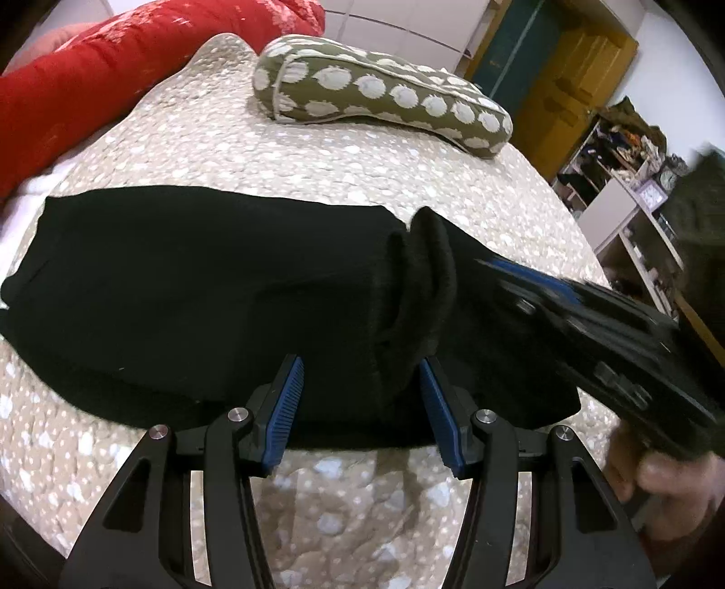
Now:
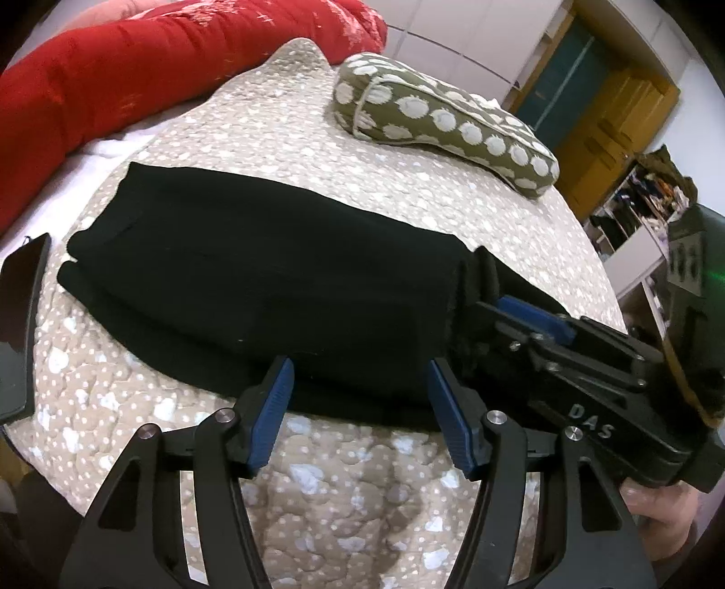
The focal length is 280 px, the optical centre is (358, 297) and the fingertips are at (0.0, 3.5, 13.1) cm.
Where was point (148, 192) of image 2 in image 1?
[60, 224]
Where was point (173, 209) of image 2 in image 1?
[79, 237]
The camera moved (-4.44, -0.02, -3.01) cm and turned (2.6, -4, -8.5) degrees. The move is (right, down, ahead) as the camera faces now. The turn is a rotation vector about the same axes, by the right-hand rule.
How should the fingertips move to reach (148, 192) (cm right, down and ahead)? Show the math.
Same point in image 1: (60, 224)
Lens distortion: too large to triangulate
Depth ≈ 16.1 cm
Right of the camera ≈ -16.4 cm
Down from the camera ≈ -8.2 cm
From the fingertips = (right, down, depth) − fingertips = (-16.4, -8.2, 16.1) − (0.0, 3.5, 13.1) = (-16.4, -11.7, 3.0) cm
Would closing now pinch that exact spot? no
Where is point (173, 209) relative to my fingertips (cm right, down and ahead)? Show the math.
Same point in image 1: (79, 237)
Lens distortion: too large to triangulate
Depth ≈ 16.2 cm
Right of the camera ≈ -13.3 cm
Down from the camera ≈ -6.3 cm
From the fingertips = (right, down, depth) − fingertips = (-13.3, -6.3, 16.2) − (0.0, 3.5, 13.1) = (-13.3, -9.8, 3.1) cm
Would closing now pinch that exact spot? no
